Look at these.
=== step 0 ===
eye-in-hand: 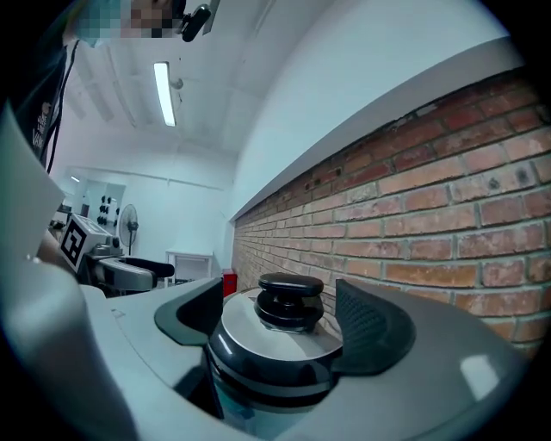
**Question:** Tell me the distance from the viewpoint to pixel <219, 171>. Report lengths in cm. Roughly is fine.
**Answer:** I'd say 278 cm.

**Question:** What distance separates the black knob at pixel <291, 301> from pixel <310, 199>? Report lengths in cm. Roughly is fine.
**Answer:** Straight line: 50 cm.

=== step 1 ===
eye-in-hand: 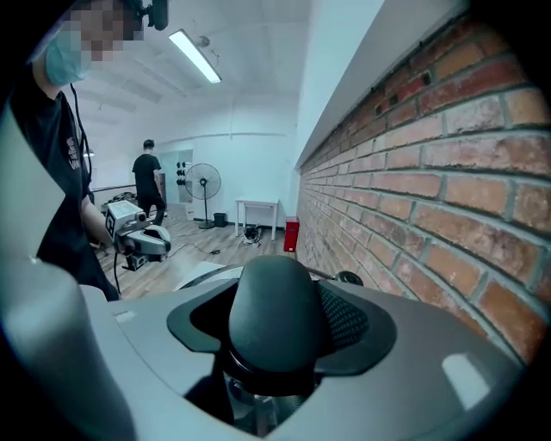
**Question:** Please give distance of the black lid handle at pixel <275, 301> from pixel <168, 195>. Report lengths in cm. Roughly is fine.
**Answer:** I get 451 cm.

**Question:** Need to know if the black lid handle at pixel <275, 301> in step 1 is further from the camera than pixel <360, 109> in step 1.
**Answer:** Nope

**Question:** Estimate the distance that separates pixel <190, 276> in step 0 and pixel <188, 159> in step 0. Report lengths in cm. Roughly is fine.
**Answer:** Estimated: 256 cm.

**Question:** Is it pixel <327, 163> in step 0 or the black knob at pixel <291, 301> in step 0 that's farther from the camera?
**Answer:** Pixel <327, 163> in step 0 is the more distant one.

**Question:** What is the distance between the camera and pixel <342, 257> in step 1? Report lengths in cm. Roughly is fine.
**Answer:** Somewhere near 50 cm.

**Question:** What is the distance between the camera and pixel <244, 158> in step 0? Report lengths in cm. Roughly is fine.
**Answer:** Close to 195 cm.

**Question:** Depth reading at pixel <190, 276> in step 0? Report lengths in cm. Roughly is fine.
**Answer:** Approximately 223 cm.

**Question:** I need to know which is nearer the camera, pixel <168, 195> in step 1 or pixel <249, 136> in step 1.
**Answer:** Pixel <249, 136> in step 1, I think.

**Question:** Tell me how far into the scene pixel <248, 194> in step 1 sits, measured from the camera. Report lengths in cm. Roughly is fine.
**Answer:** About 282 cm from the camera.

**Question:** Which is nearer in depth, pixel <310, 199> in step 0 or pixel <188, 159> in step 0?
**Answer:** Looks like pixel <310, 199> in step 0.

